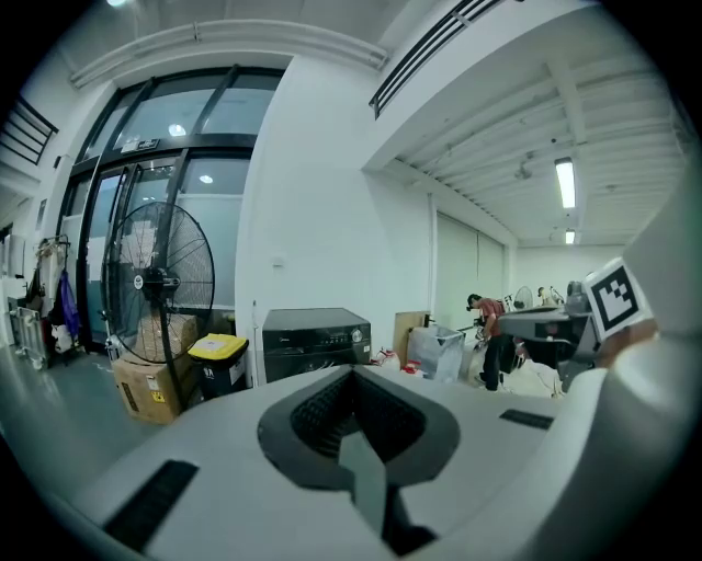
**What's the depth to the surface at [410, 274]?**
approx. 2.03 m

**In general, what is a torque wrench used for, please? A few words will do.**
Tightening bolts to a set torque

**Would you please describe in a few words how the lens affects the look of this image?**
Wide fisheye distortion with dark corners

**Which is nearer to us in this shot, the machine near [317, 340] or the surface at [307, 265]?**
the machine near [317, 340]

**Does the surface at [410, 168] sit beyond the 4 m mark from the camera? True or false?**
false

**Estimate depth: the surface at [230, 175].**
approx. 1.47 m

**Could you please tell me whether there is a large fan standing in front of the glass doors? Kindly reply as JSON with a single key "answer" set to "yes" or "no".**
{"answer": "yes"}

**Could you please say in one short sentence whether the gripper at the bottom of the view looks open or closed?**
I'm afraid it isn't clear from this view whether the gripper is open or closed.

